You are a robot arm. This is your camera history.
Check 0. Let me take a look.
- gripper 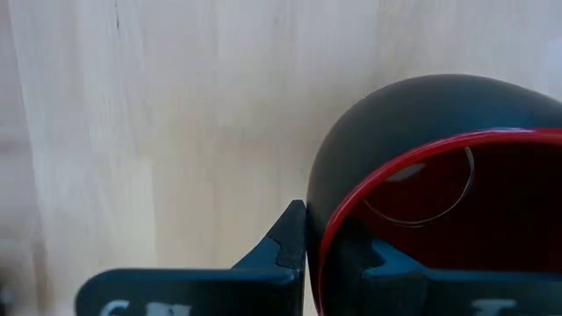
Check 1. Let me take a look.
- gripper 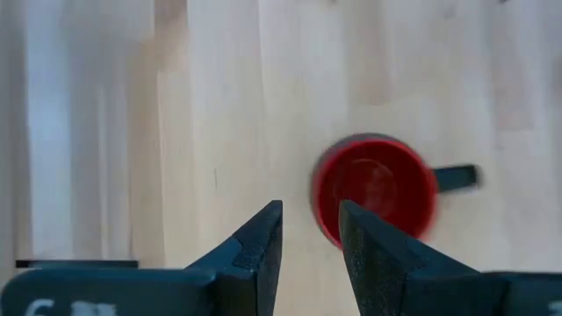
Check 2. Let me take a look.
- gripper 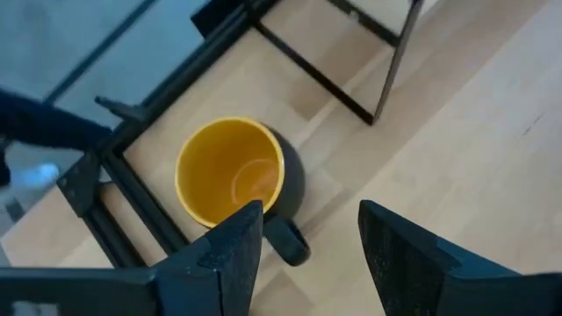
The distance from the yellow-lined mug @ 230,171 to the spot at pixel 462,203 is 23.2 cm.
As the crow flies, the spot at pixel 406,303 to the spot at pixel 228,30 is 35.7 cm.
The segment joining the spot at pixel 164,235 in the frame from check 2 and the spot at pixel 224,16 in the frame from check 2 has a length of 27.4 cm.
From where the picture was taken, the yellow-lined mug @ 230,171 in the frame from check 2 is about 29.1 cm away.
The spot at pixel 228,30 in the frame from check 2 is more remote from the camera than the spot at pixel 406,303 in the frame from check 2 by 27.9 cm.
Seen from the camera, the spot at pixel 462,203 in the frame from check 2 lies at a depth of 27.6 cm.
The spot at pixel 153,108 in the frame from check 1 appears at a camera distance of 36.6 cm.
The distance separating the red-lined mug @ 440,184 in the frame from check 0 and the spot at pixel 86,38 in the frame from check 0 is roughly 23.3 cm.
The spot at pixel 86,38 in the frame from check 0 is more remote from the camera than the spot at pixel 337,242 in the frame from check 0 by 11.1 cm.
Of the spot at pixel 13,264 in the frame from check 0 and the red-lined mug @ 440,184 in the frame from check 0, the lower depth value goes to the red-lined mug @ 440,184 in the frame from check 0.
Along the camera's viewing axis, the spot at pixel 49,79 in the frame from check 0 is 19.4 cm out.
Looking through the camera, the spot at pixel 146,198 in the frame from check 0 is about 20.9 cm away.
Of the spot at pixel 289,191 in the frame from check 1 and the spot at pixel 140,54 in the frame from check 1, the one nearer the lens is the spot at pixel 289,191 in the frame from check 1.
